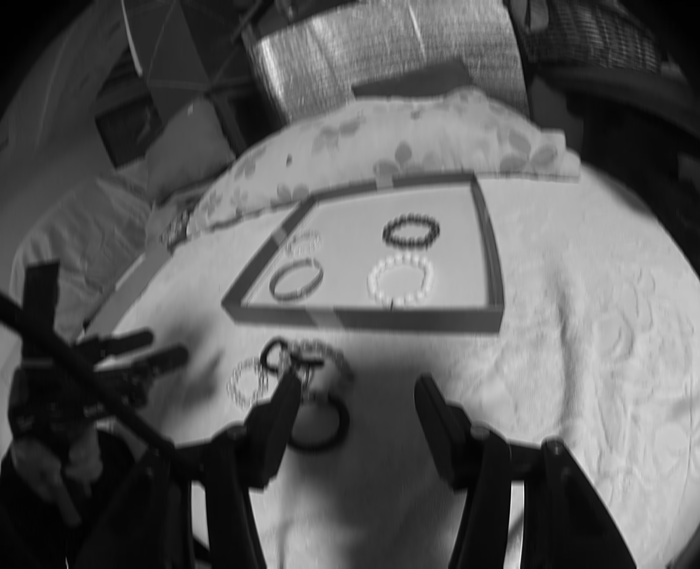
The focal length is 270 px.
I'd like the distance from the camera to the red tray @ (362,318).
20.4 centimetres
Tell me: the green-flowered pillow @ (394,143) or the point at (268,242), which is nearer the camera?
The point at (268,242)
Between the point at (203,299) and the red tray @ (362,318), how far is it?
27.2 centimetres
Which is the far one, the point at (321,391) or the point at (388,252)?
The point at (388,252)
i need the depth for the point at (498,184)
34.5 centimetres
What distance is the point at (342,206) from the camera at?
40.2 centimetres
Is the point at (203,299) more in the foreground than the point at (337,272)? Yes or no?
No
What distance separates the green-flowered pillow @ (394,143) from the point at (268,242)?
26.6 centimetres
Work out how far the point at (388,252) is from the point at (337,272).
6.0 centimetres
